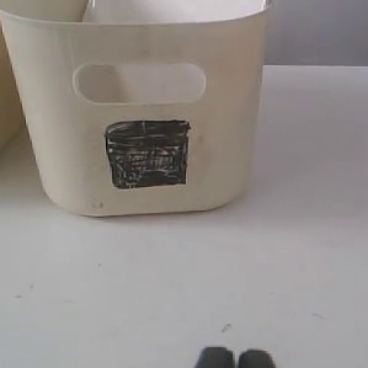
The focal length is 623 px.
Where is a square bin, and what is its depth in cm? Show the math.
Position in the image: (139, 105)
Endpoints: (17, 86), (260, 86)
Size in the image = 260 - 17 = 243 px
Actual size ≈ 15.1 cm
Distance = focal length · actual size / size in the image = 623 · 15.1 / 243 = 38.7 cm
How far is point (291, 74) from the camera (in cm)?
66.9
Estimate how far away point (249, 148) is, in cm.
44.2
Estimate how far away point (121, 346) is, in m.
0.341
